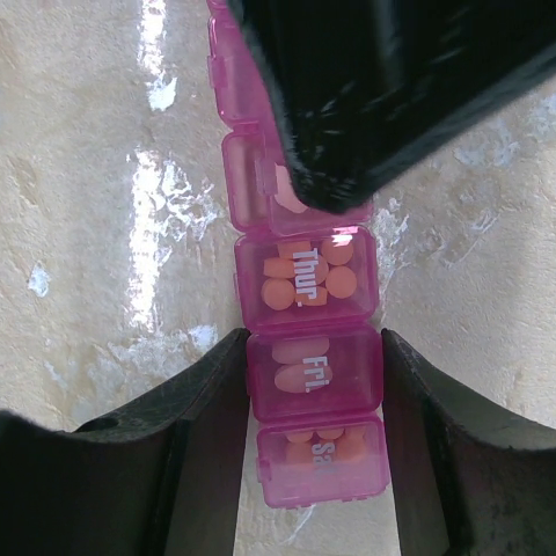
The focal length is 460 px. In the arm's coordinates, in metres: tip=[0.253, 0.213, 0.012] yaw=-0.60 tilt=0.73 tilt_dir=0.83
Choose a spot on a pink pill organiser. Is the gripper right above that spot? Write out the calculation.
Pink pill organiser: at (309, 284)
Spot straight below the gripper: (316, 339)
Offset right in the picture ~ -0.005 m
Offset up in the picture ~ 0.021 m
Picture right, in the arm's axes = (cos(yaw), sin(yaw)) = (cos(-0.60), sin(-0.60)) = (0.825, -0.565)
Picture up, in the arm's axes = (-sin(yaw), cos(yaw)) = (0.565, 0.825)
Move = offset right * picture right + offset up * picture up = -0.005 * (0.825, -0.565) + 0.021 * (0.565, 0.825) = (0.008, 0.020) m
Goal = tip + move = (0.253, 0.213) + (0.008, 0.020) = (0.261, 0.233) m
Length of the move = sqrt(0.008**2 + 0.020**2) = 0.022 m
Lined up (within 0.02 m)? 0.022 >= 0.02, so no
